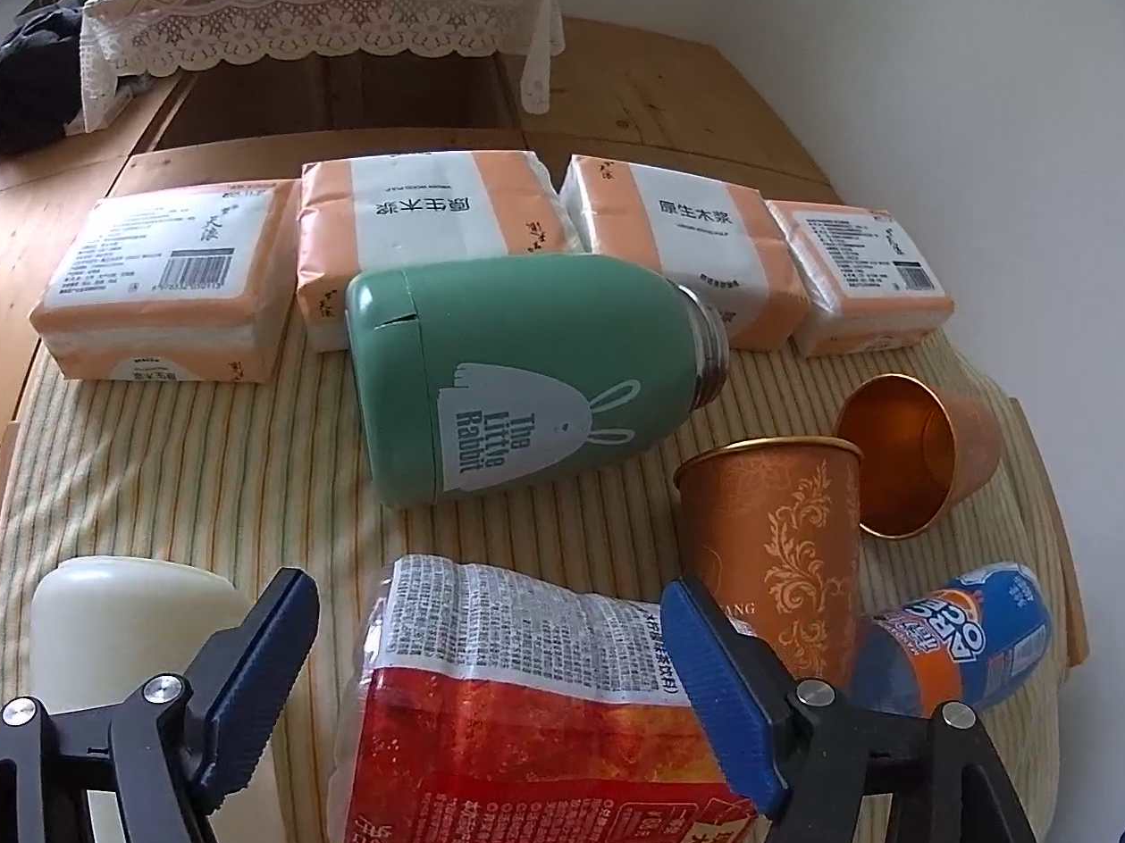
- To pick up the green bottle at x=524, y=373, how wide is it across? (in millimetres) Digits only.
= 67
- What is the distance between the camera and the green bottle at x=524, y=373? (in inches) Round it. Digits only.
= 6
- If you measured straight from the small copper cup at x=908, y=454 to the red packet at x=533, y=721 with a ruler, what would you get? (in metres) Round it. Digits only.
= 0.23
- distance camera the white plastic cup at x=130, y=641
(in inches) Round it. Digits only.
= 4
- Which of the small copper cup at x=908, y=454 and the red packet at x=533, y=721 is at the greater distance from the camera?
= small copper cup
